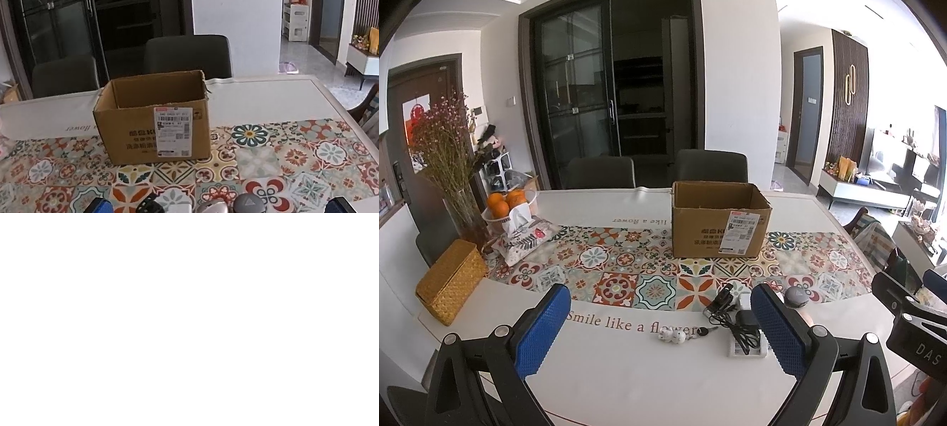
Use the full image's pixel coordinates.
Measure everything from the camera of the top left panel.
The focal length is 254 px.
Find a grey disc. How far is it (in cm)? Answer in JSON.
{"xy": [247, 207], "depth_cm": 42.7}
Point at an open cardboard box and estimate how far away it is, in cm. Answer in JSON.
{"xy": [154, 118], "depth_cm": 49.0}
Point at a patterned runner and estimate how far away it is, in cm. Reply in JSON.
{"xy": [319, 156], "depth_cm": 56.0}
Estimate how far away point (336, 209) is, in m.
0.093
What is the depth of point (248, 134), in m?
0.642
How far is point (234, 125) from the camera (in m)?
0.675
